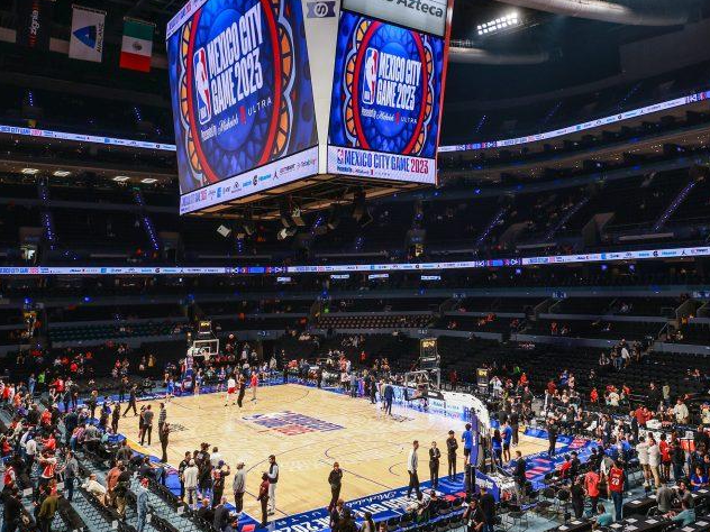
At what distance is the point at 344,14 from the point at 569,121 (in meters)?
33.6

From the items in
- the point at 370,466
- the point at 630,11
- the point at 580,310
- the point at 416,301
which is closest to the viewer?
the point at 370,466

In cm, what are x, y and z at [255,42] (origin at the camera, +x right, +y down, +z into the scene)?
(-186, -428, 1156)

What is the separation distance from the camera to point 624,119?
118ft

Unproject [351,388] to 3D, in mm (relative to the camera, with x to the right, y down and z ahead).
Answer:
(-101, 6511, 32511)

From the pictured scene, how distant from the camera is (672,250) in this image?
30897 millimetres

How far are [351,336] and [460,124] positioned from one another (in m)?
19.4

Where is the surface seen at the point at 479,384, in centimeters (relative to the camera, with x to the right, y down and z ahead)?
(630, 591, 3017)

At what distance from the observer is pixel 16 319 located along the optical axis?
3892cm

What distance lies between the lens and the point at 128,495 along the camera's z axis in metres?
15.1

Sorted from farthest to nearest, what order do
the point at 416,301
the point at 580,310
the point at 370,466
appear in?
the point at 416,301 → the point at 580,310 → the point at 370,466

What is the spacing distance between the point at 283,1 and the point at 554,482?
41.8 ft

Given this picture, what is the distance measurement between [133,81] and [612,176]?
36623mm

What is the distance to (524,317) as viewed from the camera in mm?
39154

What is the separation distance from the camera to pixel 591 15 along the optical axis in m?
28.1

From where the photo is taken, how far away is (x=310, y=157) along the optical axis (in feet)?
33.2

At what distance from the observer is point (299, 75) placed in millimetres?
10379

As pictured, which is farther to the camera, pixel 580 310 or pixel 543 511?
pixel 580 310

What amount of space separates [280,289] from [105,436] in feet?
92.2

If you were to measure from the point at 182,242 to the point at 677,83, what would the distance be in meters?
36.3

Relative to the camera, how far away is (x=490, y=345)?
37.9m

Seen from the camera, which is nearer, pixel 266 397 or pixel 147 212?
pixel 266 397

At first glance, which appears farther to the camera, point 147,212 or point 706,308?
point 147,212
